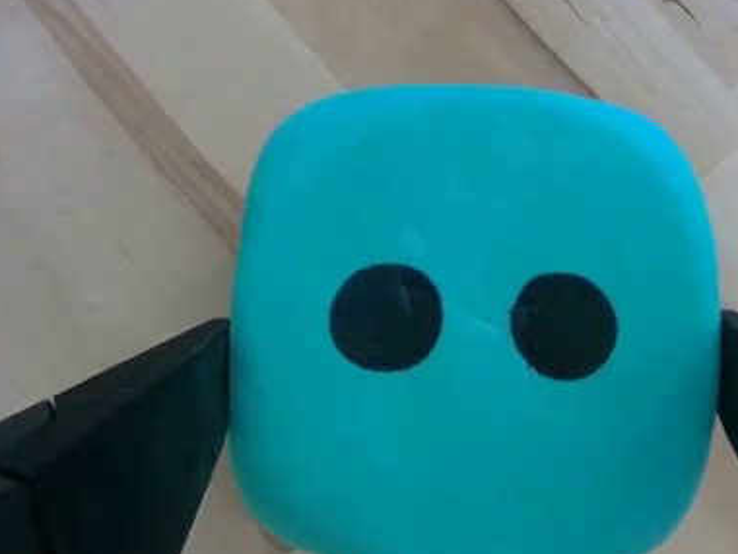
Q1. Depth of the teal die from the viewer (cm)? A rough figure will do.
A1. ~10 centimetres

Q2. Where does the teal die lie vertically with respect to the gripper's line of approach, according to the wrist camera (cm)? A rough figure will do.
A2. up: 1 centimetre

